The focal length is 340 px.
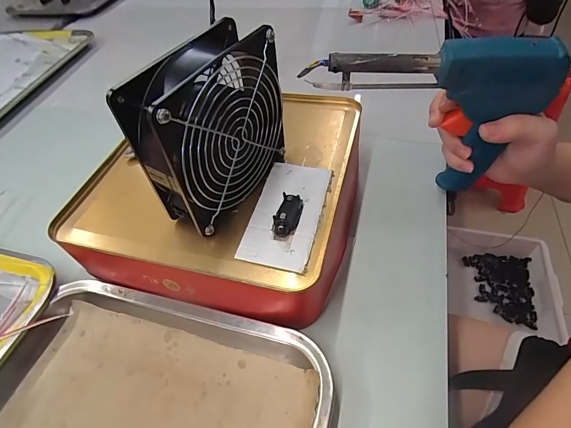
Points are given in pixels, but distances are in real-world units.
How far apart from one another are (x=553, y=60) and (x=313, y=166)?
0.611ft

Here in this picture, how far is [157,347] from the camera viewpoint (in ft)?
0.92

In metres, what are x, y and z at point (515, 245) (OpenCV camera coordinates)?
(0.717, 0.099, 1.067)

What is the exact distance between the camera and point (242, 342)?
10.60 inches

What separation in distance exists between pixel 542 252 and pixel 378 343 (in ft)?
3.37

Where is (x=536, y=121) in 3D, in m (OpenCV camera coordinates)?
(0.191, -0.071, 0.260)

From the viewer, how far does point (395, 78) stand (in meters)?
0.26

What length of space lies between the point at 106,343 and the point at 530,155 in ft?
1.25

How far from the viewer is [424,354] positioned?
0.847ft

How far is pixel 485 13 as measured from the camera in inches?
32.22

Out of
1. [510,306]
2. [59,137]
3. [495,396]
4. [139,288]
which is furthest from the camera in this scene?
[510,306]

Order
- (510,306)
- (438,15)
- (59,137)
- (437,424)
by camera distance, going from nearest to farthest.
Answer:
(437,424) < (59,137) < (438,15) < (510,306)

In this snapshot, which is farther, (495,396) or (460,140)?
(495,396)

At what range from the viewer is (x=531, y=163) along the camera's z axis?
0.926 feet

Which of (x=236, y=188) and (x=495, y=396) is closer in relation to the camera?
(x=236, y=188)

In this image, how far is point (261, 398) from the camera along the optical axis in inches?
9.95

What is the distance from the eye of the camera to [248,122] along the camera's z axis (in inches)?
10.13

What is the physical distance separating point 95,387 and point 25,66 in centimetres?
60.2

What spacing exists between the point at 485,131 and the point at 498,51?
5.7 centimetres

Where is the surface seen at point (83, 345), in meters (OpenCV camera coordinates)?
(-0.169, 0.110, 0.288)

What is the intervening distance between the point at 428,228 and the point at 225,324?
20.9 cm

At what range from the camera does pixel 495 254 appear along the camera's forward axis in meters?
1.10

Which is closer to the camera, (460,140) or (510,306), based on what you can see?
(460,140)
